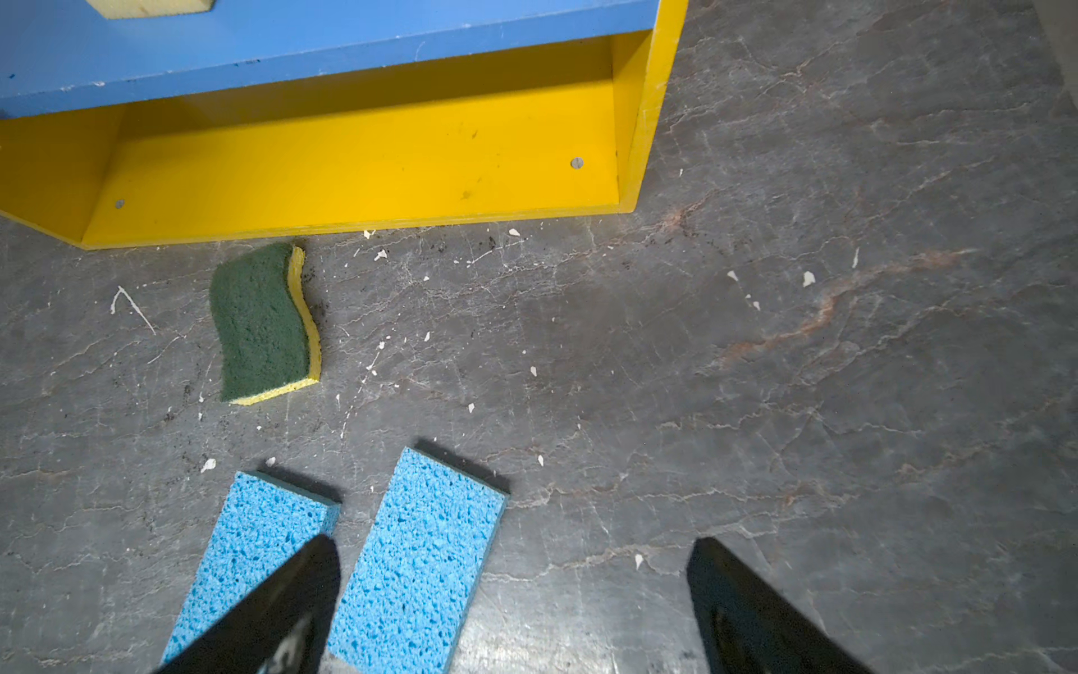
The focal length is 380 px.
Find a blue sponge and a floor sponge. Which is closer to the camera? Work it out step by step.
Blue sponge: pixel (402, 609), depth ≈ 23.0 cm
Floor sponge: pixel (267, 331), depth ≈ 28.3 cm
Depths: 23.0 < 28.3
Answer: blue sponge
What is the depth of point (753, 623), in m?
0.070
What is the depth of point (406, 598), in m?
0.231
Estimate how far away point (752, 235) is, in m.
0.270
